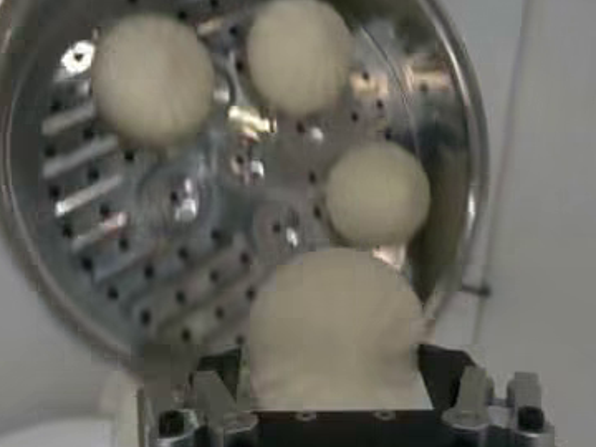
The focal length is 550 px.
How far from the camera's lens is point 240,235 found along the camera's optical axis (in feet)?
1.207

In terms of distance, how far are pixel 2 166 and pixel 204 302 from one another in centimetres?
14.2

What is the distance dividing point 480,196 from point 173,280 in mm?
209

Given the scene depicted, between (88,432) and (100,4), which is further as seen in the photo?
(88,432)

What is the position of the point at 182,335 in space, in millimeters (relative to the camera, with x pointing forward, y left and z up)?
(348, 73, -71)

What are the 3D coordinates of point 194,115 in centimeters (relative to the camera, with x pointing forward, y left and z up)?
(32.9, 6.2, 6.5)

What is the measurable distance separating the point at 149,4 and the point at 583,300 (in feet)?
1.510

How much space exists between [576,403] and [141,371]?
398 mm

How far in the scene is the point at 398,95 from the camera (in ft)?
1.333

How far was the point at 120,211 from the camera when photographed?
0.341 metres

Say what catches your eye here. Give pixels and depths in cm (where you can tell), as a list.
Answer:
- held baozi [335, 328]
- steamer [222, 154]: 36.9 cm

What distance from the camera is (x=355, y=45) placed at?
1.337 ft

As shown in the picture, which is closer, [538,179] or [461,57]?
[461,57]

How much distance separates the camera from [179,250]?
0.352 metres

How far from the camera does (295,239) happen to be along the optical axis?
14.96 inches

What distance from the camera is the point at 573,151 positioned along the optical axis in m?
0.573

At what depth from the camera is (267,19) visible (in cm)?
35.6

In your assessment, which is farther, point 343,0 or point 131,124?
point 343,0
